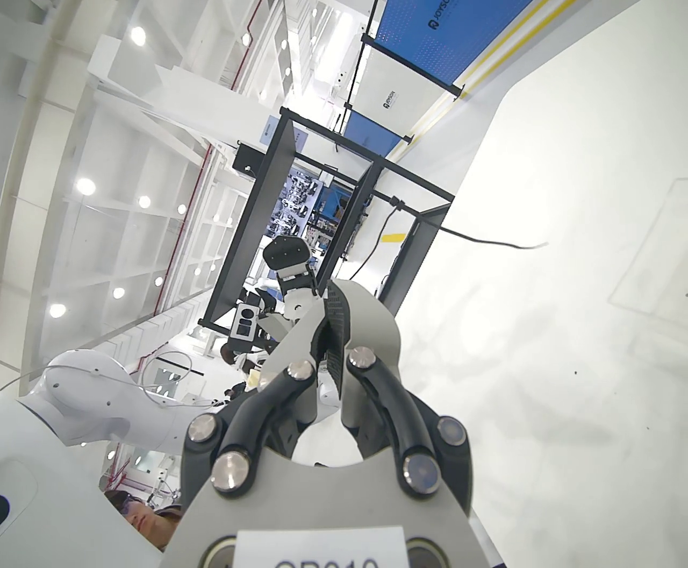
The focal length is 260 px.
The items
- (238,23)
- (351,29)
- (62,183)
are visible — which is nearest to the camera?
(62,183)

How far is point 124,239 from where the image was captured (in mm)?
3462

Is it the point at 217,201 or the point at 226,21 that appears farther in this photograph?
the point at 217,201

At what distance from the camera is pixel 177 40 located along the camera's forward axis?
2700 mm

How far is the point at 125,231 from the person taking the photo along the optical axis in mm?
3431

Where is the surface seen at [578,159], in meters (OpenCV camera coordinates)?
(0.278, -0.144, 0.276)

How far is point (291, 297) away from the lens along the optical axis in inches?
11.99

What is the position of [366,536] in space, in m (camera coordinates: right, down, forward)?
(0.006, 0.051, 0.051)

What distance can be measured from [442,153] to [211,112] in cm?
242.4

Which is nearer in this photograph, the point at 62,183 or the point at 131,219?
the point at 62,183

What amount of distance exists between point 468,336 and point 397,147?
4254 mm

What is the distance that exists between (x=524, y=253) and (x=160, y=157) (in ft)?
14.824

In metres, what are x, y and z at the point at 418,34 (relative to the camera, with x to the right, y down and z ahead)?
(0.723, -2.246, 2.156)

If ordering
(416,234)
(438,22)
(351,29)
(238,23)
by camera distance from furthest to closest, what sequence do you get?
(351,29) > (238,23) > (438,22) > (416,234)

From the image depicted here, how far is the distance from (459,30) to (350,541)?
10.094 ft

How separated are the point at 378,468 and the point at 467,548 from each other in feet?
0.077

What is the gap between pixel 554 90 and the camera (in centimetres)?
35.4

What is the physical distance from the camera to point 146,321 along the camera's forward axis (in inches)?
165.29

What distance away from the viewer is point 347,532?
51 mm

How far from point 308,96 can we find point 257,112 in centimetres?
299.9

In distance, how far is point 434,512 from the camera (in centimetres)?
5.5

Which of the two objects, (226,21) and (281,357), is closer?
(281,357)

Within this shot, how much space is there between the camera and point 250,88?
3.980m
